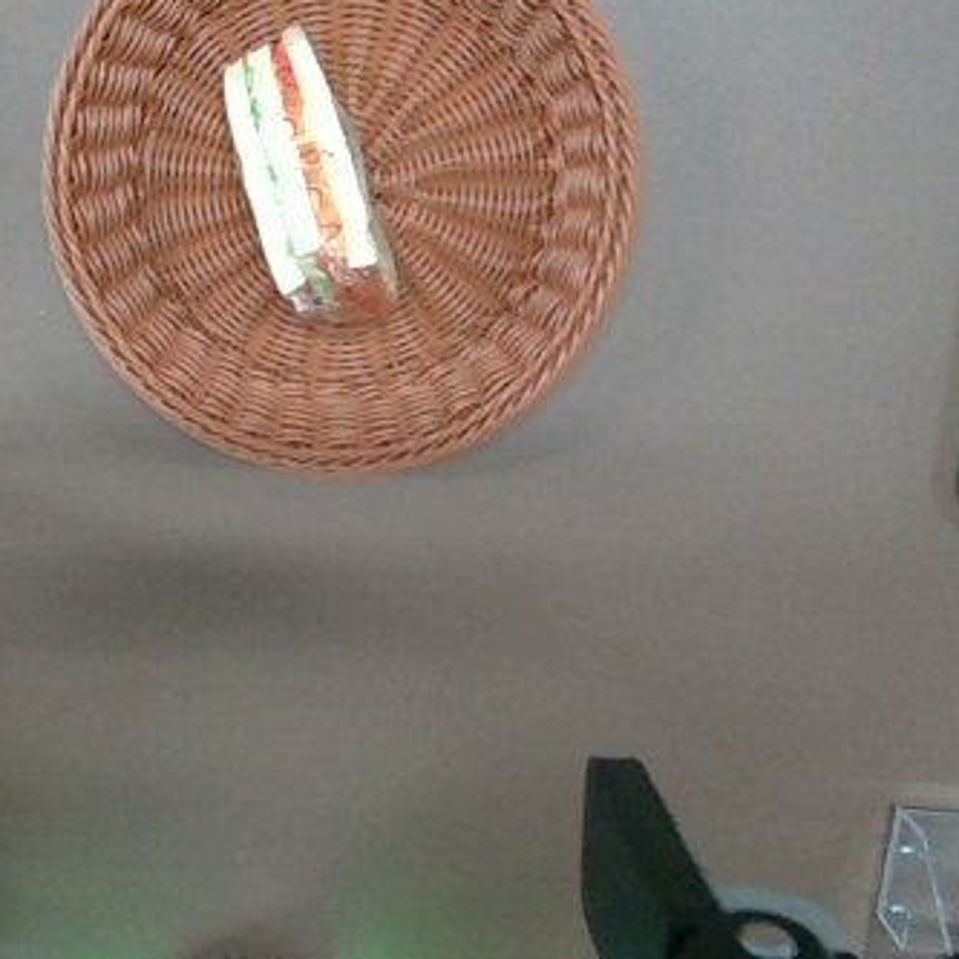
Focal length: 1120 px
<question>Which would use up more space in a suitcase: the basket at 528,329 or the sandwich?</question>
<answer>the basket</answer>
<question>Is the arm more likely to bump nearby things while moving the basket at 528,329 than while moving the sandwich?</question>
<answer>yes</answer>
<question>After the wrist spins the camera 180 degrees about its viewing axis, where does the sandwich appear, left or right?</question>
<answer>right</answer>
<question>To push the sandwich off the nearer of the photo's left and right edges, which side of it do I poke, left or right?</question>
<answer>right</answer>
